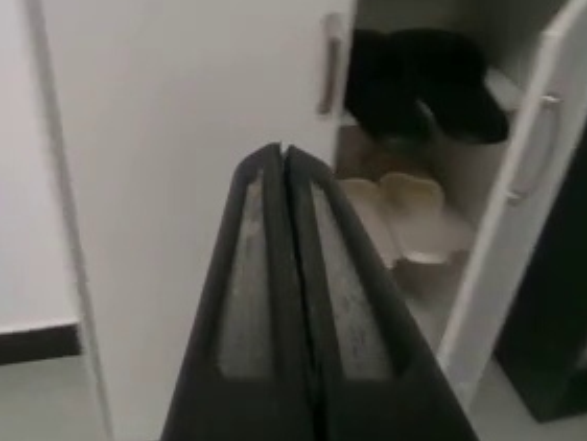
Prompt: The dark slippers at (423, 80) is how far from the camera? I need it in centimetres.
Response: 72.8 centimetres

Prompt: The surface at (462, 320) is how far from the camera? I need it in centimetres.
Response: 87.1 centimetres

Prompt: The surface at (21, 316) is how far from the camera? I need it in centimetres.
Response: 103.3 centimetres

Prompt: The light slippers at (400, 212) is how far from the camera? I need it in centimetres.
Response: 89.9 centimetres

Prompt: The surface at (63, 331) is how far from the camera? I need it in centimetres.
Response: 106.0 centimetres

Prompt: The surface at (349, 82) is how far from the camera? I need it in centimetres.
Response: 71.9 centimetres

